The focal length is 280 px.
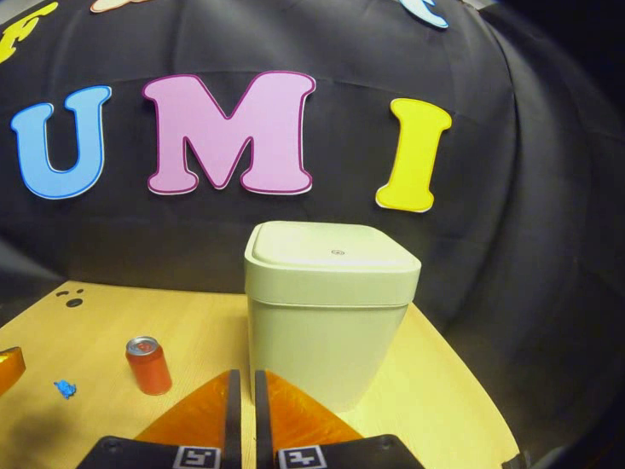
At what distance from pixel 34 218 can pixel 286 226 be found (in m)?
0.696

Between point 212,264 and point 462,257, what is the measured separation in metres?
0.695

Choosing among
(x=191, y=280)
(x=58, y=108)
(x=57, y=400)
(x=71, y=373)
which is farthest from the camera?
(x=191, y=280)

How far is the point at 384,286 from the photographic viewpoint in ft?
0.913

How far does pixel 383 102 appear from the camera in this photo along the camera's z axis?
518 mm

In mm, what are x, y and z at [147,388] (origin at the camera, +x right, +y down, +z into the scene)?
(-243, 275, 309)

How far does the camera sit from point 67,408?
22.1 centimetres

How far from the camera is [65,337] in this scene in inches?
15.33

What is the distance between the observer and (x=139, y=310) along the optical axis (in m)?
0.560

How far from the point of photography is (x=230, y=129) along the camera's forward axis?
0.494m

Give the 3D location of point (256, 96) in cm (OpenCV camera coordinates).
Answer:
(-9.2, -31.1, 47.6)

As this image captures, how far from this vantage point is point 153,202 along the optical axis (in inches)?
20.93

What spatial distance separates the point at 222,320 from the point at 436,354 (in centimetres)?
48.9

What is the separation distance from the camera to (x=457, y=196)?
642 millimetres

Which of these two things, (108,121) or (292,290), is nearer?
(292,290)

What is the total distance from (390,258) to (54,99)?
76.2cm

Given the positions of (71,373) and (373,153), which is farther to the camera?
(373,153)
